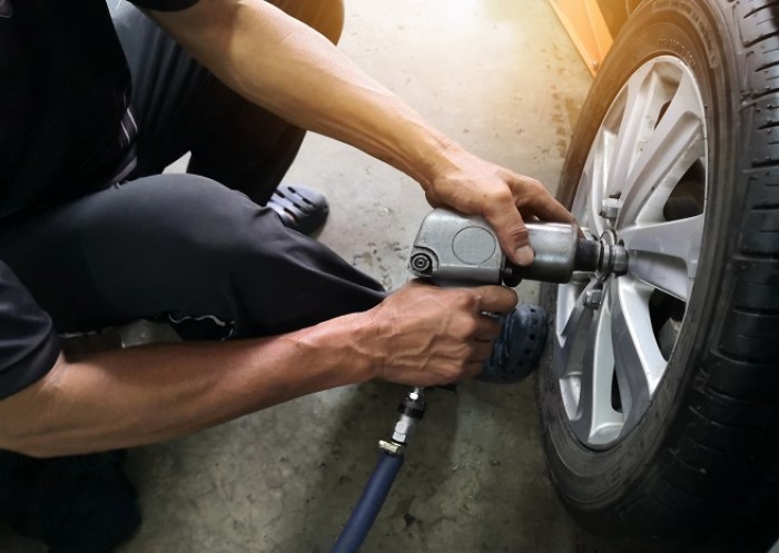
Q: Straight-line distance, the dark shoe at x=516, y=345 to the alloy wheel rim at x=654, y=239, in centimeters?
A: 27.6 centimeters.
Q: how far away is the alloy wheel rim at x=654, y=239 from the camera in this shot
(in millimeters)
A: 1011 millimeters.
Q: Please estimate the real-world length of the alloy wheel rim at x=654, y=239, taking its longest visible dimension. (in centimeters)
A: 41.7 centimeters.
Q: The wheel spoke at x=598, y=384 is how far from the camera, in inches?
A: 42.9 inches.
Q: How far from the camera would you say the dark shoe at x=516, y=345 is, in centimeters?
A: 123.3 centimeters.
